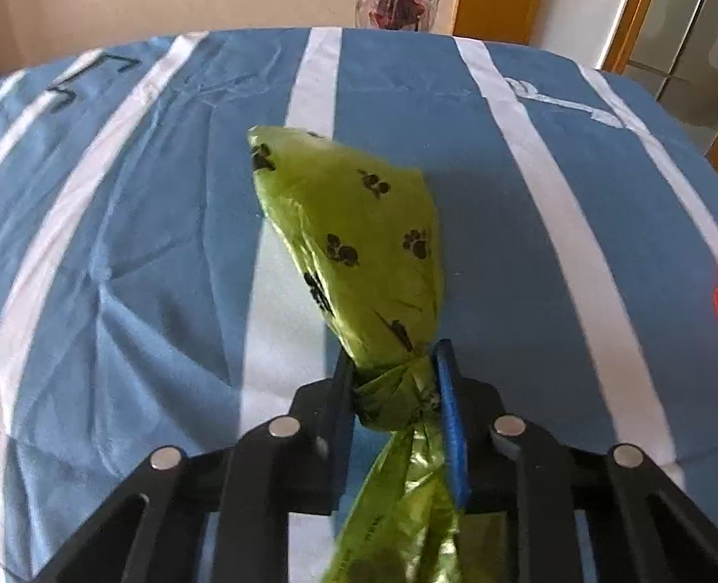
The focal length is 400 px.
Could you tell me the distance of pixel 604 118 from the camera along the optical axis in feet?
0.825

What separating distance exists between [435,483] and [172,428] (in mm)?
86

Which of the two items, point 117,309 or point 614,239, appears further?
point 614,239

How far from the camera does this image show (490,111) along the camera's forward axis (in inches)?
9.21

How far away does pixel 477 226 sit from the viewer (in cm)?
17.4

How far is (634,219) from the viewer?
18.5 centimetres

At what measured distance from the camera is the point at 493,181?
0.192 metres

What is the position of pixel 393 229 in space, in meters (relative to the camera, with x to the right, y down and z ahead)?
(0.012, -0.021, 0.134)

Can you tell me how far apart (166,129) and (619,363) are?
269mm

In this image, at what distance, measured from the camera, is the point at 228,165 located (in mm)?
189

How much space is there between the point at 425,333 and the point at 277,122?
0.522ft

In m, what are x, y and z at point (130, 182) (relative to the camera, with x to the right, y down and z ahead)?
(-0.124, -0.055, 0.180)

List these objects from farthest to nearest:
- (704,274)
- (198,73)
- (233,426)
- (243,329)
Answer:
(198,73) → (704,274) → (243,329) → (233,426)

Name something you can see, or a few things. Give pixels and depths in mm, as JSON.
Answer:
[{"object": "blue striped tablecloth", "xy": [78, 236], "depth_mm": 159}]

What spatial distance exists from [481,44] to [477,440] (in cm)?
36.1

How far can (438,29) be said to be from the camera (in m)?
0.629

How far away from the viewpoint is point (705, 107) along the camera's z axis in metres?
0.951

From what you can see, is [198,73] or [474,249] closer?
[474,249]
